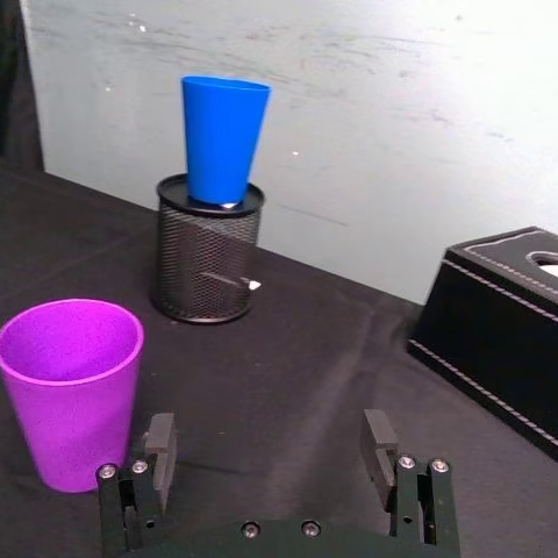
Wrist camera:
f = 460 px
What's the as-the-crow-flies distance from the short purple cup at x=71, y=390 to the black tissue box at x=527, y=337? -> 0.274 m
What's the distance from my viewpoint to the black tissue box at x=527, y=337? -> 0.290 m
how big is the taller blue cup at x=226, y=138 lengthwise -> 0.097 m
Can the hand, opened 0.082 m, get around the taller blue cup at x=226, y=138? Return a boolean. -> true
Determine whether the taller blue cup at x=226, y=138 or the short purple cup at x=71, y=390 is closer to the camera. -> the short purple cup
